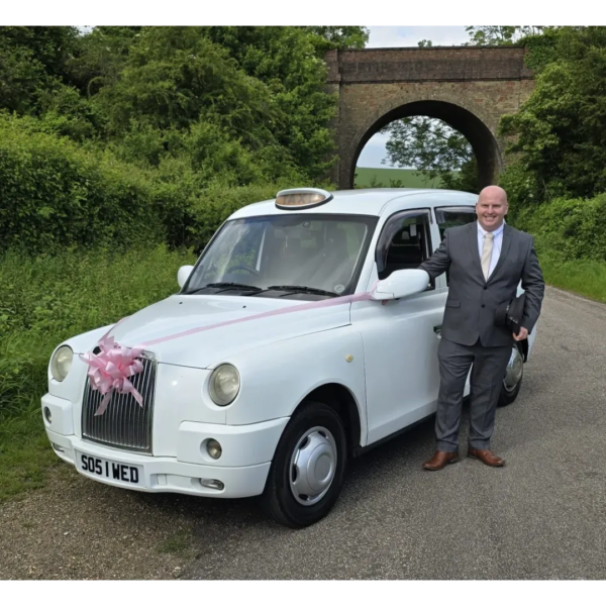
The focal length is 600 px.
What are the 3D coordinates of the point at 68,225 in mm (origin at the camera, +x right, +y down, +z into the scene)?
(-3675, -1209, 9445)

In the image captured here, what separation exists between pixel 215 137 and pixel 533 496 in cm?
1496

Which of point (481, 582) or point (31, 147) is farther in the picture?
point (31, 147)

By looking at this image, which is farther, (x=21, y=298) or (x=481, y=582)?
(x=21, y=298)

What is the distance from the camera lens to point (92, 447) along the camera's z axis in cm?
352

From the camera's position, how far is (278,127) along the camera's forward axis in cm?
2386

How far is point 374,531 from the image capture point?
140 inches

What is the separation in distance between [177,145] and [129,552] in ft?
49.1

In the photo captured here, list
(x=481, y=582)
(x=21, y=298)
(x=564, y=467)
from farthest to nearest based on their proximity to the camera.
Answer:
(x=21, y=298) > (x=564, y=467) > (x=481, y=582)

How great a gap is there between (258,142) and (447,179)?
35.6m

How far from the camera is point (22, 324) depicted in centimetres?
652

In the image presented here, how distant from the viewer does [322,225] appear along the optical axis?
450cm

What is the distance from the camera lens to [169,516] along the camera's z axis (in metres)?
3.78

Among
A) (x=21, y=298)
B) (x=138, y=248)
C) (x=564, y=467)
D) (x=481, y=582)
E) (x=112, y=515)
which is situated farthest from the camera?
(x=138, y=248)

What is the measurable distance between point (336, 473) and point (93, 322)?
4088 mm

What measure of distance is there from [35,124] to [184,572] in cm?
1525

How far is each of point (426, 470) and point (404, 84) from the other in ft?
87.3

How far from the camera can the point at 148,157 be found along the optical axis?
16.5 meters

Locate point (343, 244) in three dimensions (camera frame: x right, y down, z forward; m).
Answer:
(0.29, -0.42, 4.35)

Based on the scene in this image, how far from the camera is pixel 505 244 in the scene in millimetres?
4281

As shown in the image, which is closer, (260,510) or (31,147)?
(260,510)

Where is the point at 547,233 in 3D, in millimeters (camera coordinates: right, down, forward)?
(8478, -2395, 20891)

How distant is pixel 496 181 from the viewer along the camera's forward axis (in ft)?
94.2
